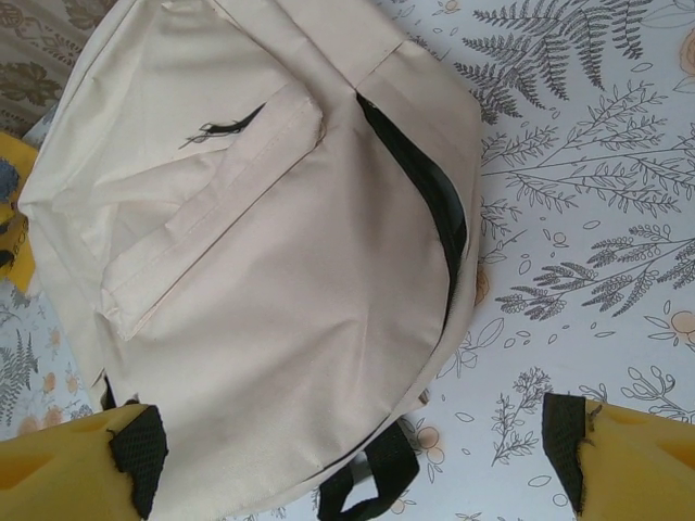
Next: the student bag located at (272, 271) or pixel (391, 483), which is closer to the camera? For the student bag located at (272, 271) versus pixel (391, 483), closer to the camera is pixel (391, 483).
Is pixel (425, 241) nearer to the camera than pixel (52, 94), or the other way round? Of pixel (52, 94) and pixel (425, 241), nearest the camera position is pixel (425, 241).
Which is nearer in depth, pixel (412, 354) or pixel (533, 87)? For pixel (412, 354) versus pixel (533, 87), closer to the camera is pixel (412, 354).
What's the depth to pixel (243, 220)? Along the camera's viewing axis, pixel (243, 220) is 279 mm out.
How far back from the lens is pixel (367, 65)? The distance from the camera to pixel (367, 65) comes out to 272 mm.
